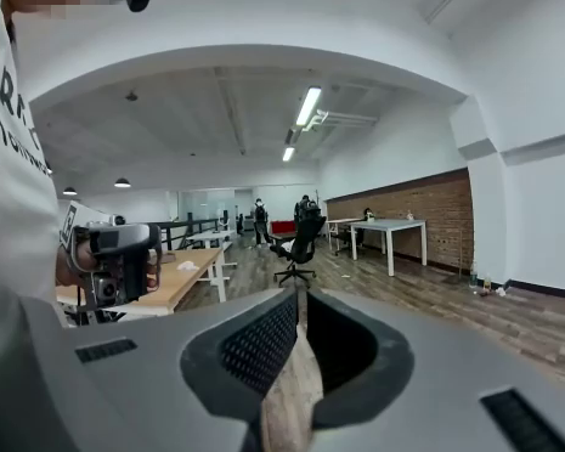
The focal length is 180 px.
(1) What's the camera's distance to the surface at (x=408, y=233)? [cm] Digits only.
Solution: 277
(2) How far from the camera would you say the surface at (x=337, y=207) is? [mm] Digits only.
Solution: 5729
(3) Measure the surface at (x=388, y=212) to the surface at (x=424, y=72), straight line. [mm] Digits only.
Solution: 2688
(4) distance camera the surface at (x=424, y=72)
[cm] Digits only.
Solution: 98
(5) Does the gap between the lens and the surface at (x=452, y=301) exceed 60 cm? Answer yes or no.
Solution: yes
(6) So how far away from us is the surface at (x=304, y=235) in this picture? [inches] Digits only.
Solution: 95
